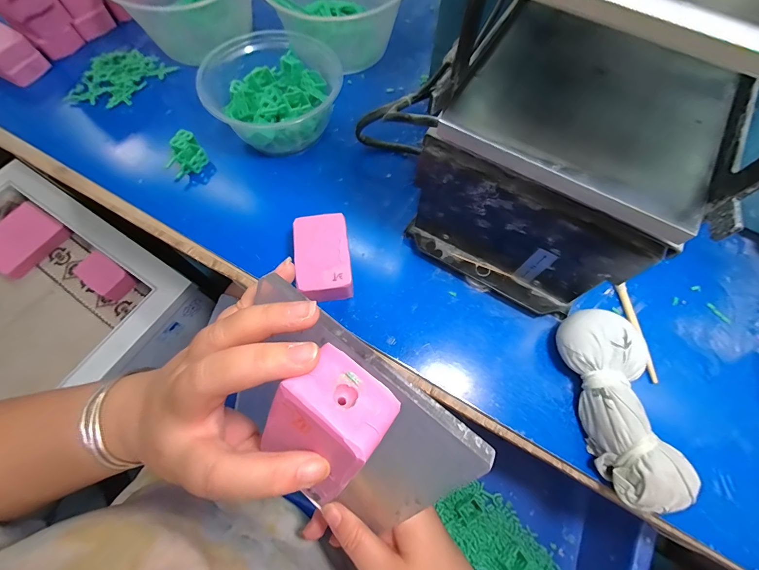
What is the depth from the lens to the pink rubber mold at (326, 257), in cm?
29.1
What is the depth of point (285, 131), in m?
0.316
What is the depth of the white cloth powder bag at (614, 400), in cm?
24.2
